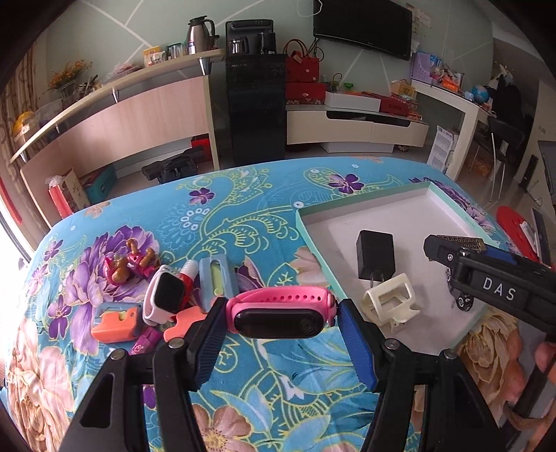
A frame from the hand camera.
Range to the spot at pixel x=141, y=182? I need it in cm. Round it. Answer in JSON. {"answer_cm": 120}
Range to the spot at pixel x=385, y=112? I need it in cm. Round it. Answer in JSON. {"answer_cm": 127}
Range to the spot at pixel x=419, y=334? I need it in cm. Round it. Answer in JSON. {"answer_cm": 18}
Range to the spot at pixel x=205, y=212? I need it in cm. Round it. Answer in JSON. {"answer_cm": 30}
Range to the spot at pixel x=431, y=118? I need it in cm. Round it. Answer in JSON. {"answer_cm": 155}
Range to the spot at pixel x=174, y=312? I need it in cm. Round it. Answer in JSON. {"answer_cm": 18}
